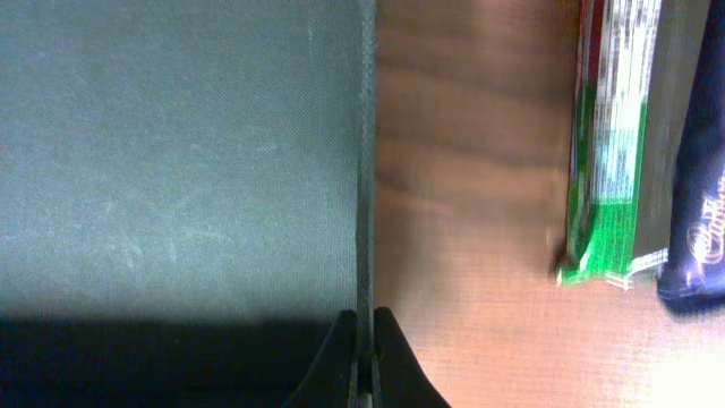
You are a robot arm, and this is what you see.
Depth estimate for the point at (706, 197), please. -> Roughly 12.5 centimetres.
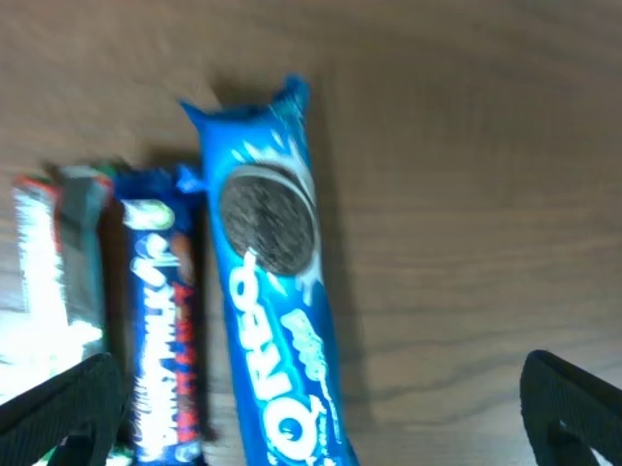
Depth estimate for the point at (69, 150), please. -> Roughly 18.8 centimetres.
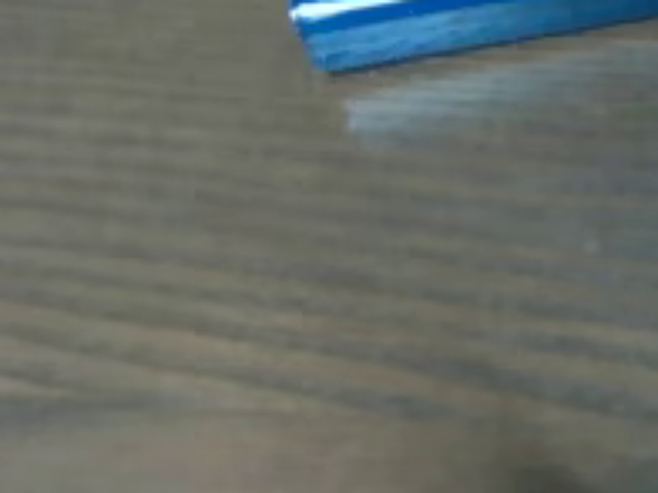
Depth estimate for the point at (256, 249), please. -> Roughly 22.3 centimetres.
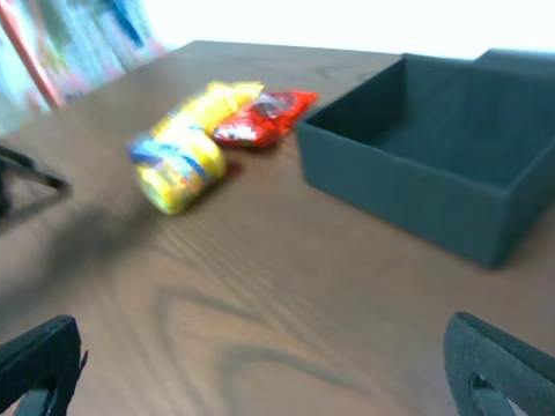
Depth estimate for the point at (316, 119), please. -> Roughly 37.5 centimetres.
